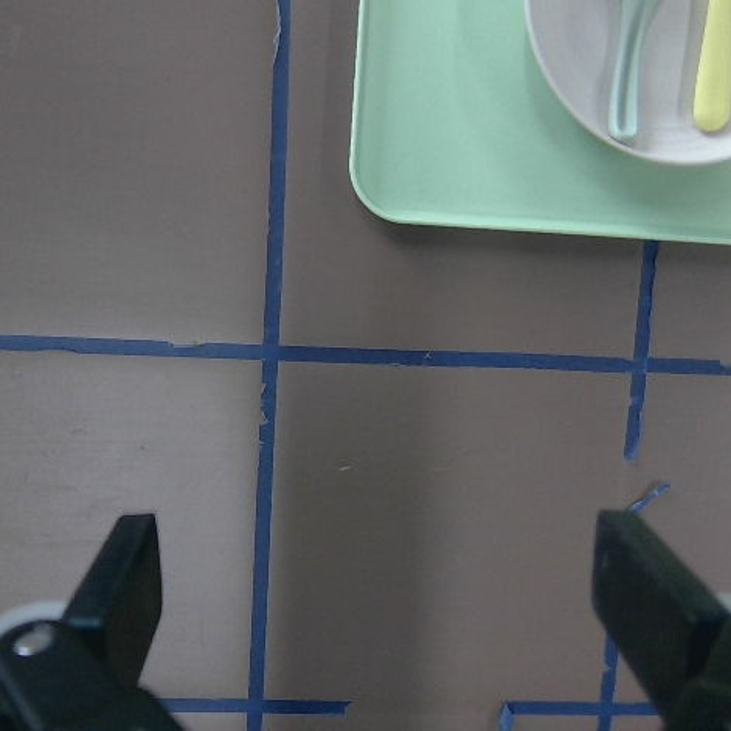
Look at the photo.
gripper move toward the plate at (575,20):
Right by 136 mm; up by 181 mm; forward by 333 mm.
